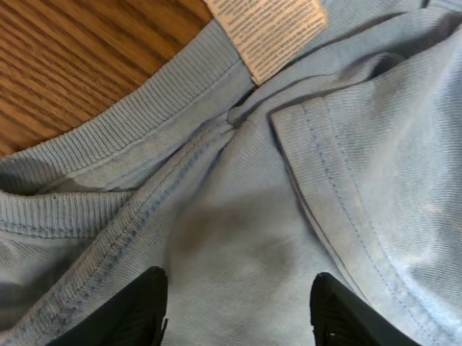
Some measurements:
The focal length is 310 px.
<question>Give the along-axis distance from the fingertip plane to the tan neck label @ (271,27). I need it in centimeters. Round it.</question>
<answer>4 centimeters</answer>
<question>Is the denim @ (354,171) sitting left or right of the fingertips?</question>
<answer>Right</answer>
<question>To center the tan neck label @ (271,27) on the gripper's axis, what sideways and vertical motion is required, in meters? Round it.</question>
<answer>0.01 meters to the right and 0.07 meters up</answer>
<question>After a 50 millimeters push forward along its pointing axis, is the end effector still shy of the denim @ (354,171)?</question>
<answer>No</answer>
